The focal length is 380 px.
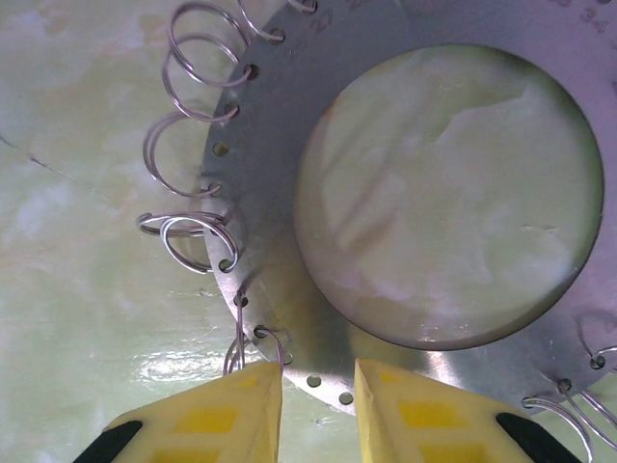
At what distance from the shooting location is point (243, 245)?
0.375ft

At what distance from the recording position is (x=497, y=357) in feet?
0.374

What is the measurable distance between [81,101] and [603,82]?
0.488 feet

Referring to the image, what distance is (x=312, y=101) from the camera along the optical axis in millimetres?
107

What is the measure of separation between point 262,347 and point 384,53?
0.094 m

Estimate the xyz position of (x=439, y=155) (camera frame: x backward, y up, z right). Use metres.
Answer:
(-0.107, 0.022, 0.037)

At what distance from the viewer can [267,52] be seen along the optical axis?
106 mm

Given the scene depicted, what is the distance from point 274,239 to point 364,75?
0.054m

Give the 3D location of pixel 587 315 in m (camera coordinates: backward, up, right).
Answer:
(-0.111, -0.025, 0.083)

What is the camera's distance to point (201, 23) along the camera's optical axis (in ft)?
0.347

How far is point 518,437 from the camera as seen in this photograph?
5.7cm

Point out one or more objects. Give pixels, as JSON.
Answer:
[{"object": "keyring", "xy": [265, 193]}]

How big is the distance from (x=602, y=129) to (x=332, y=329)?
0.314 ft

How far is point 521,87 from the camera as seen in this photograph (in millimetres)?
103

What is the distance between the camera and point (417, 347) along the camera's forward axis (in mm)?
116
